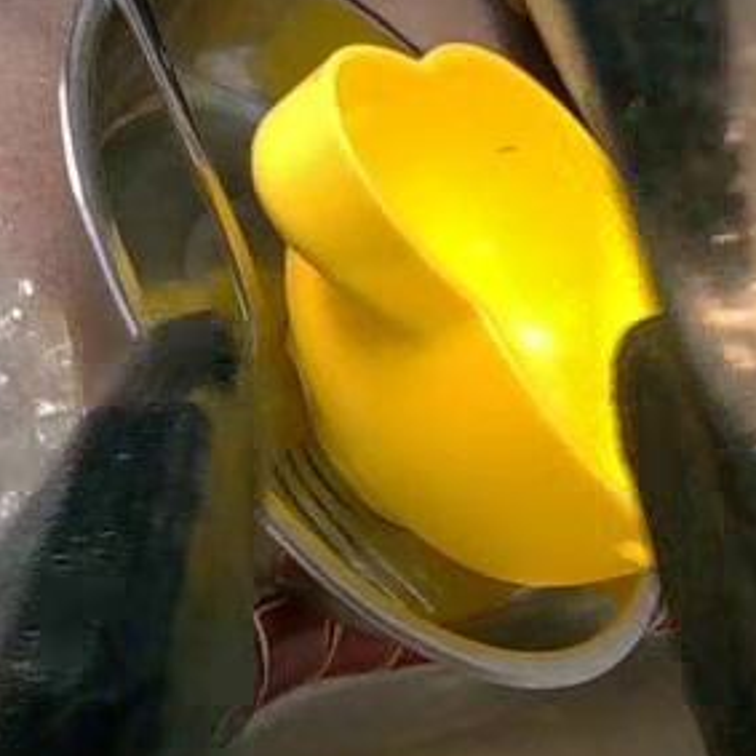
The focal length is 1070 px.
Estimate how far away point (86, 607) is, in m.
0.063
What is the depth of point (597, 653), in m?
0.194
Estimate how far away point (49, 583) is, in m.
0.065
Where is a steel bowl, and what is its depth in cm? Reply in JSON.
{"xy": [249, 20], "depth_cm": 24.2}
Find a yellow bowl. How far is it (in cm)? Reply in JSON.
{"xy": [426, 332], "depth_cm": 17.1}
